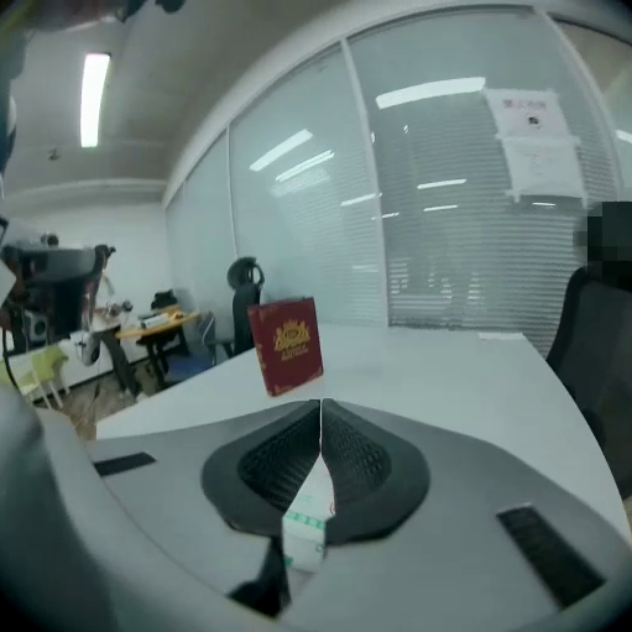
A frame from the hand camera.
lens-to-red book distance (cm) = 42.9
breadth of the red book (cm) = 15.5
